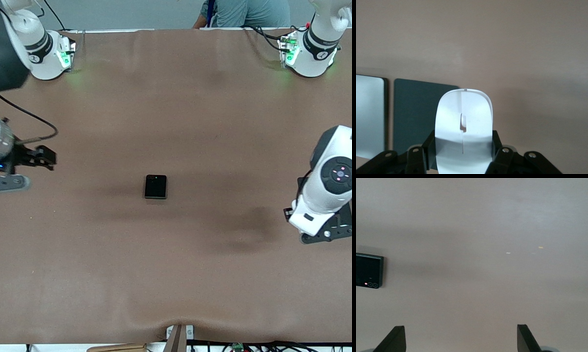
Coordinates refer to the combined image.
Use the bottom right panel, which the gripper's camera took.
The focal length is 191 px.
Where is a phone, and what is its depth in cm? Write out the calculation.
Location: (368, 270)
Edges: (365, 286), (368, 253)
Size in the image = sqrt((368 - 365)^2 + (286 - 253)^2) = 33 px
Physical size: about 8.4 cm
Depth = focal length * physical size / size in the image = 191 * 8.4 / 33 = 48.6 cm
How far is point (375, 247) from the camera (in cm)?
47.1
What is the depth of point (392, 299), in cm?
49.8
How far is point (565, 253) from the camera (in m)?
0.47
